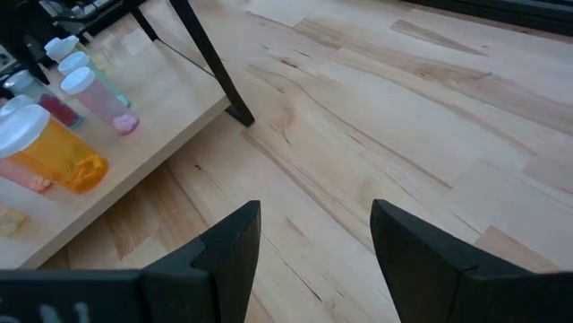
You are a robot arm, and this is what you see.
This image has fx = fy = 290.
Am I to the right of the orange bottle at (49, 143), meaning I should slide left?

yes

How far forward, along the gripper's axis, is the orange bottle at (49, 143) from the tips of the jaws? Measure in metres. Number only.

0.107

